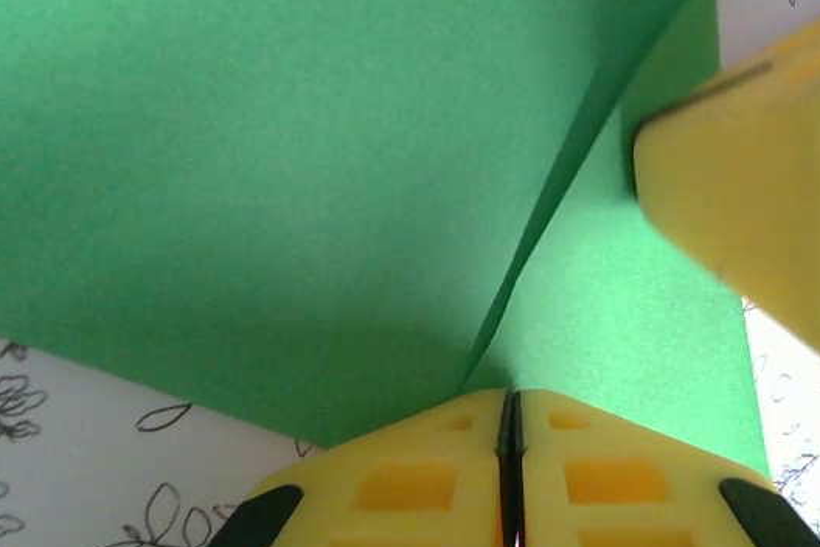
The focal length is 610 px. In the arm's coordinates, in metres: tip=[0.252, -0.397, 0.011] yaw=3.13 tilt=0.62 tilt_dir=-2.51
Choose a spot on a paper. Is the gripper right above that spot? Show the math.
Paper: pixel (305, 103)
Going straight down, the gripper lands at: (505, 416)
Gap right in the picture ≈ -0.029 m
Gap up in the picture ≈ 0.049 m
Picture right, in the arm's axes = (cos(yaw), sin(yaw)) = (cos(3.13), sin(3.13)) = (-1.000, 0.012)
Picture up, in the arm's axes = (-sin(yaw), cos(yaw)) = (-0.012, -1.000)
Move = gap right · picture right + gap up · picture up = -0.029 · (-1.000, 0.012) + 0.049 · (-0.012, -1.000) = (0.028, -0.049) m
Goal = tip + move = (0.252, -0.397) + (0.028, -0.049) = (0.280, -0.446) m
Distance to move = √(0.028² + (-0.049)²) = 0.056 m
Lined up (within 0.02 m)? 0.056 ≥ 0.02, so no
